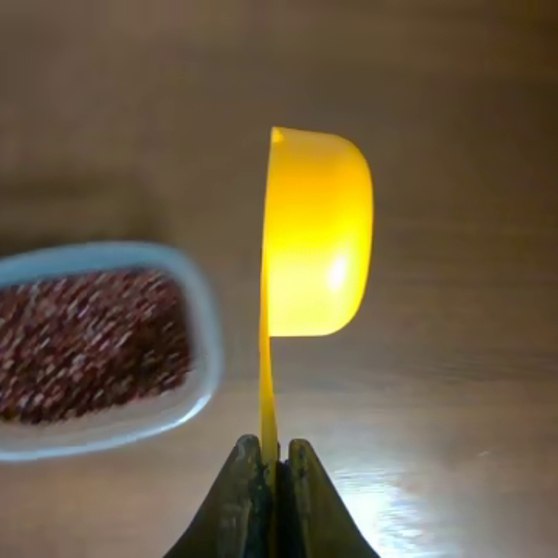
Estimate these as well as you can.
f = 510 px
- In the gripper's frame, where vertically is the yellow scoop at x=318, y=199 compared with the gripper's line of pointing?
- 37mm up.
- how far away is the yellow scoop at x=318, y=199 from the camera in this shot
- Around 123mm.
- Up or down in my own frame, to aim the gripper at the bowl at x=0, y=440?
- Down.
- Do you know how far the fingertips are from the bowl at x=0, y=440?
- Around 266mm.
